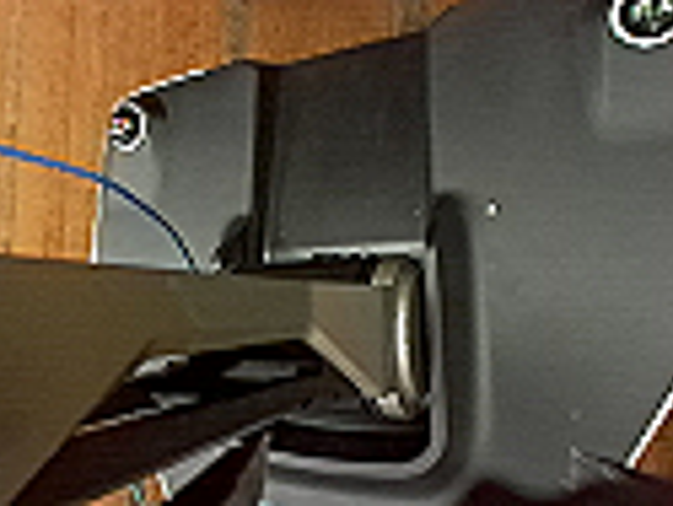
The actual distance between the spot at (x=492, y=142) and the spot at (x=546, y=341) is close to 16.5 cm.
In camera coordinates, the spot at (x=234, y=40) has a depth of 86.3 cm.
Of the spot at (x=492, y=142) and the spot at (x=158, y=40), the one farther from the camera is the spot at (x=158, y=40).
The camera sees the spot at (x=18, y=34) at a depth of 111.9 cm.
